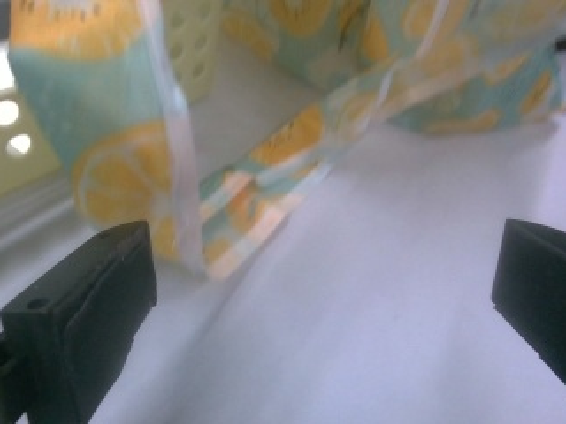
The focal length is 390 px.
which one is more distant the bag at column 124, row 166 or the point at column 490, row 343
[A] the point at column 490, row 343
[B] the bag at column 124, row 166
A
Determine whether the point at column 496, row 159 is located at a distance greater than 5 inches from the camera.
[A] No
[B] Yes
B
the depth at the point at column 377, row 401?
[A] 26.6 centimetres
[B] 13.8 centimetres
B
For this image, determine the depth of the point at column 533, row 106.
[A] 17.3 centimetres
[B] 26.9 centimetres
B
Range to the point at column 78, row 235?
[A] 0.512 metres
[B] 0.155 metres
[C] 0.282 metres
B
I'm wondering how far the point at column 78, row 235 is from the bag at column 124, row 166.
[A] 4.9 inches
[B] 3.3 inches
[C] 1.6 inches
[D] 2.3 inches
D
